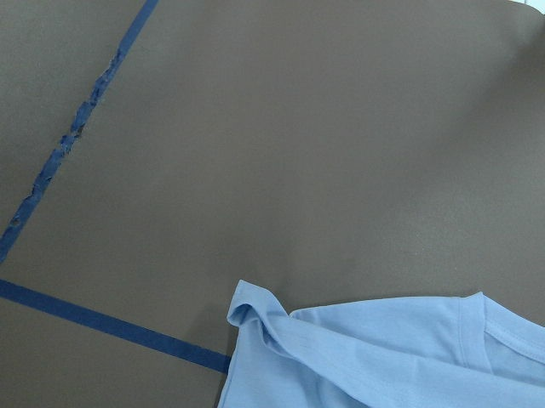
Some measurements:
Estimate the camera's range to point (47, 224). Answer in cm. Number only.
26.4
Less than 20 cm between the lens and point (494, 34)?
no
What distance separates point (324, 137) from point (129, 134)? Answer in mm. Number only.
149
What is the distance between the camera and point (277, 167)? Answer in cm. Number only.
30.0
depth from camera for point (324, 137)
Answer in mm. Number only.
315
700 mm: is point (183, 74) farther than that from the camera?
no
